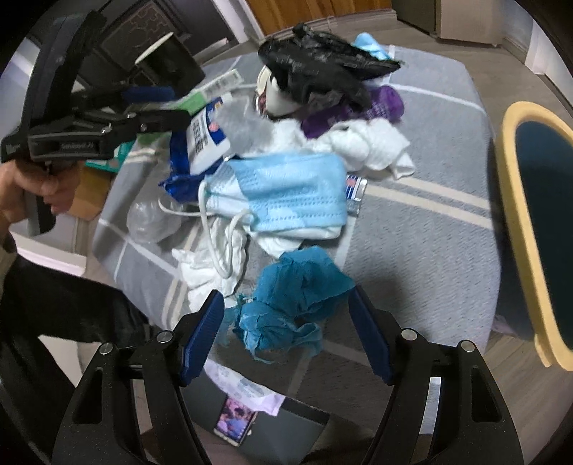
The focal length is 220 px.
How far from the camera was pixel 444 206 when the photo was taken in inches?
4.94

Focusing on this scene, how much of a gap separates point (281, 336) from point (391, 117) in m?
0.18

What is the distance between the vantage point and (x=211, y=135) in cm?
16.2

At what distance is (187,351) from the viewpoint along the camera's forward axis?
0.07 metres

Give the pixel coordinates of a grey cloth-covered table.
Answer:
(441, 229)

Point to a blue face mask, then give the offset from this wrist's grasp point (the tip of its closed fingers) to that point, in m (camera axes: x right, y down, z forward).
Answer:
[287, 193], offset (-0.001, -0.060, -0.010)

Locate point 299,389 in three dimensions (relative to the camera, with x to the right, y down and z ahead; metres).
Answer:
(0.008, 0.103, 0.122)

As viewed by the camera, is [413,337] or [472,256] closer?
[413,337]

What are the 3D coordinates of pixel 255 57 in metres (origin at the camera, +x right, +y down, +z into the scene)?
(-0.050, -0.287, 0.263)

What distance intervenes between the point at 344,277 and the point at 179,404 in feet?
0.33

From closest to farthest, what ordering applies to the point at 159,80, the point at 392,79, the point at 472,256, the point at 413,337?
the point at 413,337
the point at 472,256
the point at 392,79
the point at 159,80

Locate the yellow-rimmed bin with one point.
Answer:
(530, 200)

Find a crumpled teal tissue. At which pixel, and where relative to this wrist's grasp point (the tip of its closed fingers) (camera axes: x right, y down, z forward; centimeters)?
[290, 304], offset (0.1, 0.0, -1.4)

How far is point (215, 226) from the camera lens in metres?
0.14

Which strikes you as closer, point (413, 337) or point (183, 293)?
point (413, 337)

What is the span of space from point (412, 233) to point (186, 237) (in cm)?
18.7

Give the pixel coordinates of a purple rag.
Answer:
(362, 107)

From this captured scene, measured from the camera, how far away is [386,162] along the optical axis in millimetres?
129

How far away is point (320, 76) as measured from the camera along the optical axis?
0.328 ft

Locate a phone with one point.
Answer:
(235, 426)

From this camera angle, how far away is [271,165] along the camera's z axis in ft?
0.38

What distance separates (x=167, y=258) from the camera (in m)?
0.19

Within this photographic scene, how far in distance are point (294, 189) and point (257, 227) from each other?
0.098 feet
